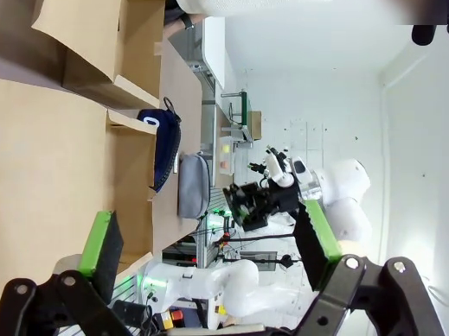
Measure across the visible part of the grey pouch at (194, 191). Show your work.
True span ≈ 20.9 cm
Edges: (194, 154), (194, 218)
Span in pixels = 218 − 154 = 64 px
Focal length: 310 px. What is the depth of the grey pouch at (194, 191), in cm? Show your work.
Depth = focal length × true span / span in pixels = 310 × 20.9 / 64 = 101.2 cm
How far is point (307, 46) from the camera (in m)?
2.98
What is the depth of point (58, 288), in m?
0.08
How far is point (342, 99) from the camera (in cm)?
338.9
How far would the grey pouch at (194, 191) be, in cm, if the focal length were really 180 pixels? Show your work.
Depth = focal length × true span / span in pixels = 180 × 20.9 / 64 = 58.8 cm
